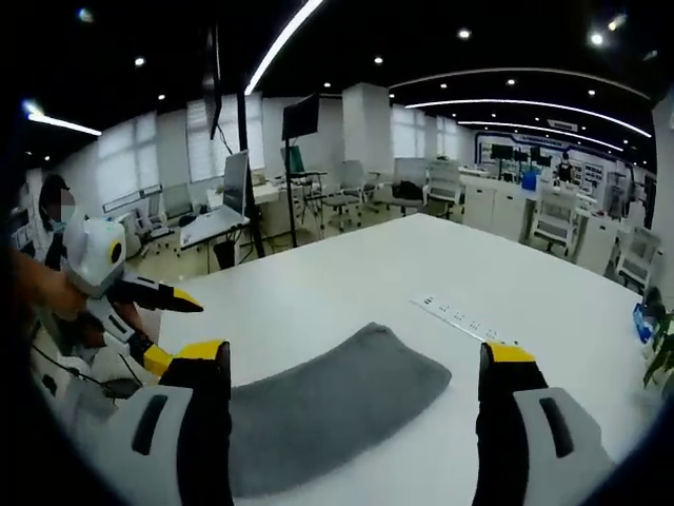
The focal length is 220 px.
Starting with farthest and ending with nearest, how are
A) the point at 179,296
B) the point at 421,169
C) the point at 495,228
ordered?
the point at 421,169
the point at 495,228
the point at 179,296

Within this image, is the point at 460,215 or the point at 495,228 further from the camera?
the point at 460,215

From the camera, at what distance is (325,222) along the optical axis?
3334mm

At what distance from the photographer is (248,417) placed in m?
0.220

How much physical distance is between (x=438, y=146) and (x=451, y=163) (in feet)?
14.466

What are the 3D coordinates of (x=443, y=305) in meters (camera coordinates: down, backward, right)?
(0.131, -0.462, 0.215)

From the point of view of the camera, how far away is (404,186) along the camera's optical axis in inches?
98.44

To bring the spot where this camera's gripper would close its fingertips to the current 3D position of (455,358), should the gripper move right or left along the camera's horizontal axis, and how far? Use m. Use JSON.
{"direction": "right", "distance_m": 0.175}

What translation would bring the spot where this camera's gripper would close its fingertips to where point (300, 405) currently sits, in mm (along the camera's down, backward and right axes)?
(173, -131, -81)

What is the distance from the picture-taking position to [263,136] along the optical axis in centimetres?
404.3

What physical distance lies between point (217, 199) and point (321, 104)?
359.5cm

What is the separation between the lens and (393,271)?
615 mm

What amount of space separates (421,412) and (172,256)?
3675 millimetres

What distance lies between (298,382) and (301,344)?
0.299ft

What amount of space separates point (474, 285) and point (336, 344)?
0.387 meters

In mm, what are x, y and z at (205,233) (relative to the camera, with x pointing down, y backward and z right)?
(-47, -639, -481)

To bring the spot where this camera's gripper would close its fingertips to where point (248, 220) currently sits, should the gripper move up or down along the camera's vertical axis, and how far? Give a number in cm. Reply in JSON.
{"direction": "up", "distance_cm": 14.7}

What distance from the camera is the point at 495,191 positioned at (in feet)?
6.867

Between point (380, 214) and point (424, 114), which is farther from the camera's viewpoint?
point (424, 114)

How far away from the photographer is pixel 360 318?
44.6 centimetres

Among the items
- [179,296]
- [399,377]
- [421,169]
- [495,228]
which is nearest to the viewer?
[179,296]

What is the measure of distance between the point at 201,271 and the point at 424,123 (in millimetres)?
6507

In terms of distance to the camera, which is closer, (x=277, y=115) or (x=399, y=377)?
(x=399, y=377)

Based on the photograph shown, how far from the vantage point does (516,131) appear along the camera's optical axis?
4.577m

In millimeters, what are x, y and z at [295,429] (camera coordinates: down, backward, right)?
(244, -219, -72)

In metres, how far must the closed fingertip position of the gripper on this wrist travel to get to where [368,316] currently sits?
0.336

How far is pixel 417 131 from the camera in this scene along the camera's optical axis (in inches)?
217.38
